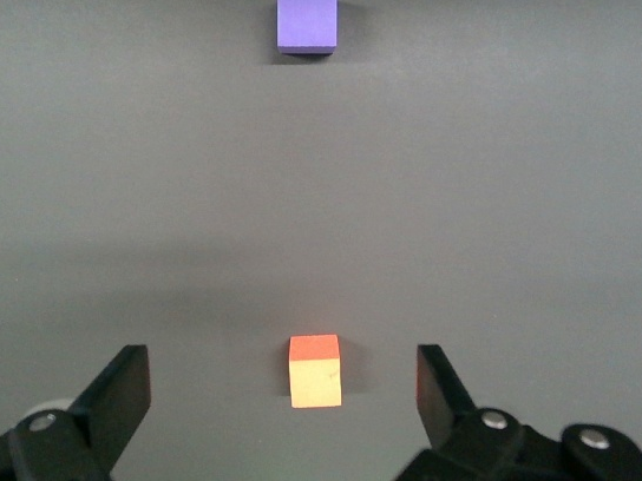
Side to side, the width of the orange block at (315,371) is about 6 cm.
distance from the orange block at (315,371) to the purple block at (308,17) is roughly 40 cm
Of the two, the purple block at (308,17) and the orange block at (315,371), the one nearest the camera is the purple block.
